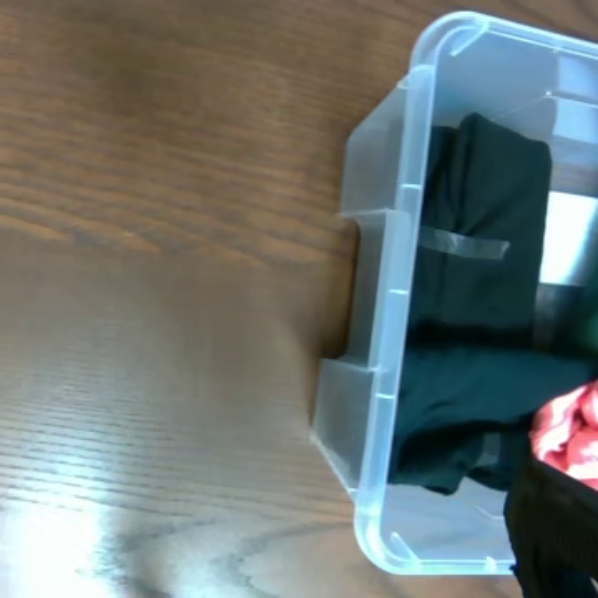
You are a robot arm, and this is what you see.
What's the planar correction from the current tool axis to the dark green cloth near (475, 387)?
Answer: right 0.144 meters, down 0.119 meters
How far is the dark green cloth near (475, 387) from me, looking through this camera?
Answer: ~0.326 meters
